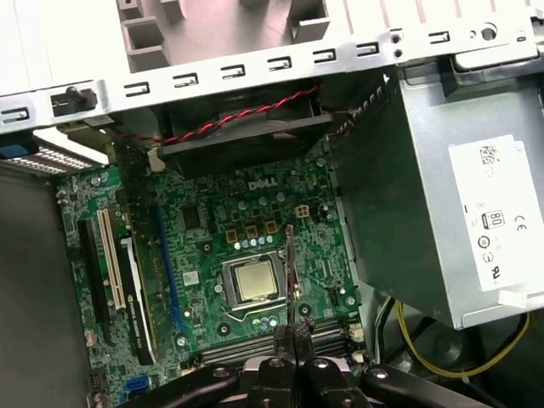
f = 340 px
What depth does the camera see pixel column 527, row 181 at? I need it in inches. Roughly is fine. 7 in from the camera.
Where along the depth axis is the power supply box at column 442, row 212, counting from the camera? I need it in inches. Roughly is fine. I'd say 7 in.
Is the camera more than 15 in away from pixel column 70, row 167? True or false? False
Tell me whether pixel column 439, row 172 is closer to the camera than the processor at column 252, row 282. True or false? True
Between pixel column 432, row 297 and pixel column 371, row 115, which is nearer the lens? Pixel column 432, row 297 is closest.
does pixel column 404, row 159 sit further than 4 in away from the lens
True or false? True
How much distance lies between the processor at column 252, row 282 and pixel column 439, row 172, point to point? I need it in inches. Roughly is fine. roughly 7 in
